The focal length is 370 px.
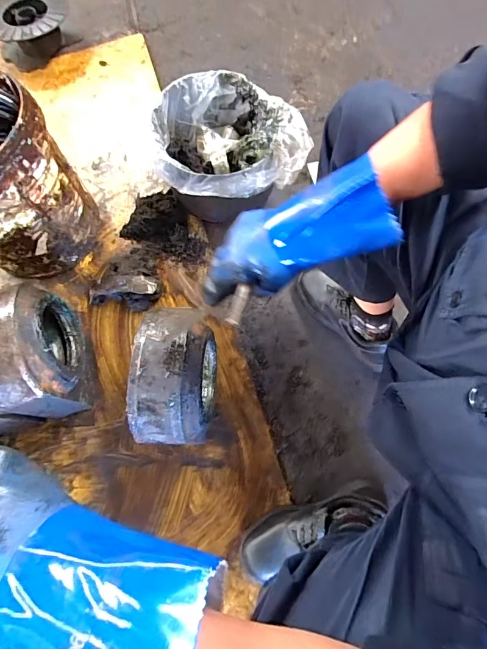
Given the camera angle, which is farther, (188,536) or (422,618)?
(188,536)

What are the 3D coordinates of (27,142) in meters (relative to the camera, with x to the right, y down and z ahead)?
(-0.360, -0.305, 0.609)

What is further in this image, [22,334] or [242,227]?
[22,334]

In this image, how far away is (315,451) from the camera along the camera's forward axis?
0.738 meters

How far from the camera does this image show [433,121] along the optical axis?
0.302 metres

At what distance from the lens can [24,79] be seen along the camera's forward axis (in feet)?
3.544

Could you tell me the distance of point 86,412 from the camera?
786mm

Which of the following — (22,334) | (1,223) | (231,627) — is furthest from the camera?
(1,223)

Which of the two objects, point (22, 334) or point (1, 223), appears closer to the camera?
point (22, 334)

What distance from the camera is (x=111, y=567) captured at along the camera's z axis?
0.703 feet

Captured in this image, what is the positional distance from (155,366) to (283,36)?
1.087 metres

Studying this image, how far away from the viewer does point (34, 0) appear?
3.397ft

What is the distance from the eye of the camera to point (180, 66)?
105.2 centimetres

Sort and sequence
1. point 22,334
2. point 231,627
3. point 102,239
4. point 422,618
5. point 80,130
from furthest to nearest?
point 80,130
point 102,239
point 22,334
point 422,618
point 231,627

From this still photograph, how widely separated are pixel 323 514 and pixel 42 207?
72.9cm

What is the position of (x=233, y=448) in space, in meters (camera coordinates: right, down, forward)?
(-0.018, 0.235, 0.742)

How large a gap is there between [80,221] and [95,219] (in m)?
0.051

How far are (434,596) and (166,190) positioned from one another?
2.930 feet

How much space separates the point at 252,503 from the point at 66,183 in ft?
2.362

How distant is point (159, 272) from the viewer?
2.824ft

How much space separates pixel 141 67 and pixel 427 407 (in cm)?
123.0

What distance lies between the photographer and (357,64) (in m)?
1.073

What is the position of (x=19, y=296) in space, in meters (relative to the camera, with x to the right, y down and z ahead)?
(-0.371, -0.049, 0.627)
